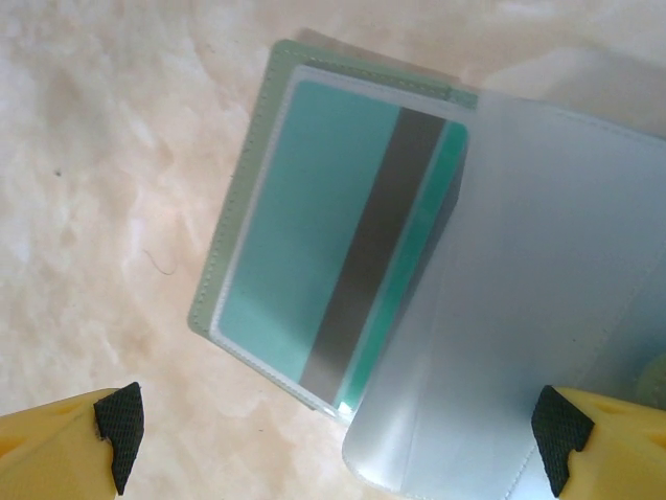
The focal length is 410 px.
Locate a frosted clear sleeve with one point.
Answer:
(543,292)

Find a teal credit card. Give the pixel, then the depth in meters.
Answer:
[313,229], 0.123 meters

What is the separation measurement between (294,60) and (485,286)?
0.303 ft

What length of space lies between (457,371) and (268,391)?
75mm

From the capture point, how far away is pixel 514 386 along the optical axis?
9.6cm

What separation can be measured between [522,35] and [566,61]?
1.3 centimetres

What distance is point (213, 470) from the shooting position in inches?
6.39

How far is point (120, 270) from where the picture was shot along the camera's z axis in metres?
0.18

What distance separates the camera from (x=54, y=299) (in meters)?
0.21

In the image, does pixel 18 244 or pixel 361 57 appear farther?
pixel 18 244

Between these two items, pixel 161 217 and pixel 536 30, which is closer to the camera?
pixel 536 30

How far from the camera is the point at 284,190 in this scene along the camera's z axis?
5.04 inches

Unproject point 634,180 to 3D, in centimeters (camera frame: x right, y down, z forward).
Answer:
(6.3, -1.5, 8.5)

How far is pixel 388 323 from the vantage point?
0.11m

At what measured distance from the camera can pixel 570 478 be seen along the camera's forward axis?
8.0 cm

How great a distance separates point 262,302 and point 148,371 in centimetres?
8.2

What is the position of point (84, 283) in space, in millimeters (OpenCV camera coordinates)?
(-122, 17, 199)

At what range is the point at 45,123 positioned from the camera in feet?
0.69

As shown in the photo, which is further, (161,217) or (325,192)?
(161,217)
